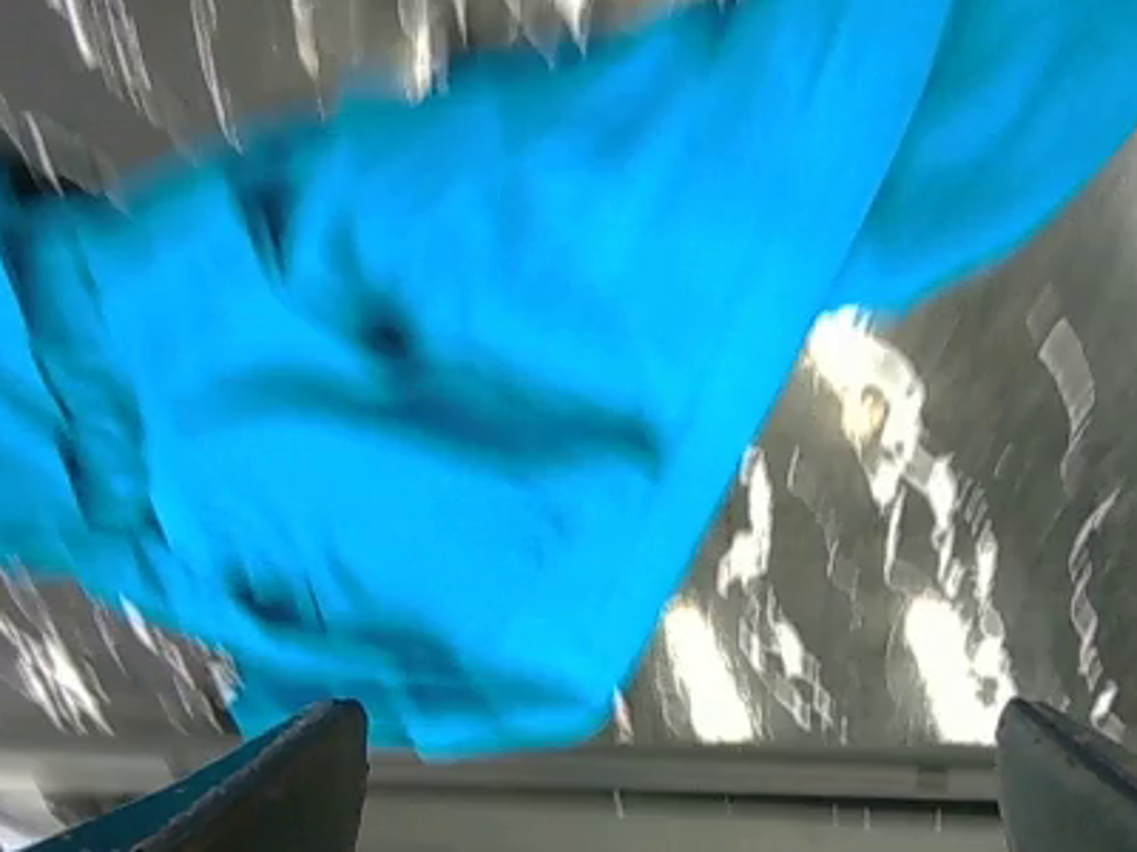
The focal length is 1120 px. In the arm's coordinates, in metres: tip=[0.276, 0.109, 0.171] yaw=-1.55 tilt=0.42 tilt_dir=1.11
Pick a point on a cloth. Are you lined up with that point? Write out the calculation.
Cloth: at (390, 393)
Spot straight below the gripper: (922, 273)
Gap right in the image ≈ -0.150 m
Gap up in the image ≈ -0.055 m
Image right, in the arm's axes = (cos(yaw), sin(yaw)) = (cos(-1.55), sin(-1.55)) = (0.021, -1.000)
Image up, in the arm's axes = (-sin(yaw), cos(yaw)) = (1.000, 0.021)
Move = gap right × image right + gap up × image up = -0.150 × (0.021, -1.000) + (-0.055) × (1.000, 0.021) = (-0.058, 0.149) m
Goal = tip + move = (0.276, 0.109) + (-0.058, 0.149) = (0.218, 0.258) m
Length of the move = √((-0.058)² + 0.149²) = 0.160 m
Lined up (within 0.02 m)? 0.160 ≥ 0.02, so no
